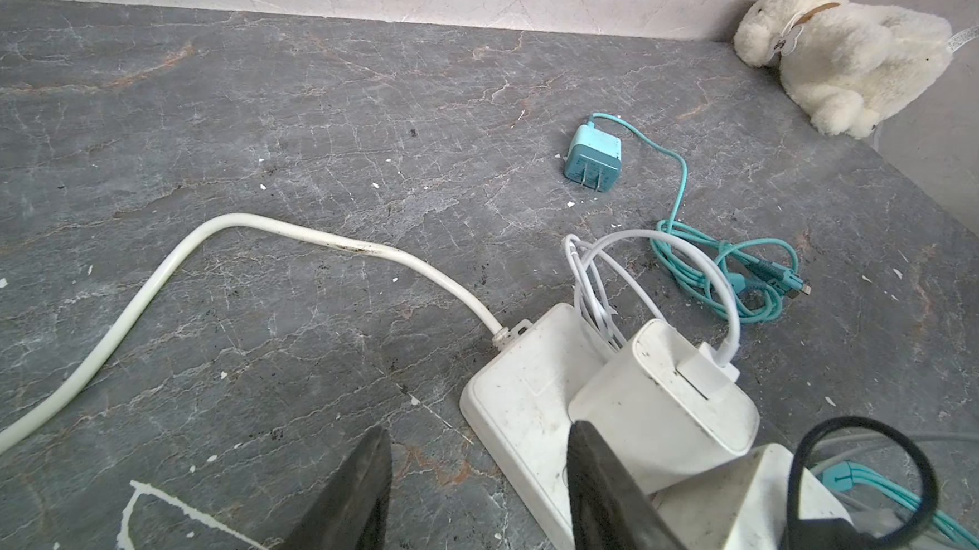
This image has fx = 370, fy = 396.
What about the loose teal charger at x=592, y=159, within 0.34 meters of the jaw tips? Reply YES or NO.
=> YES.
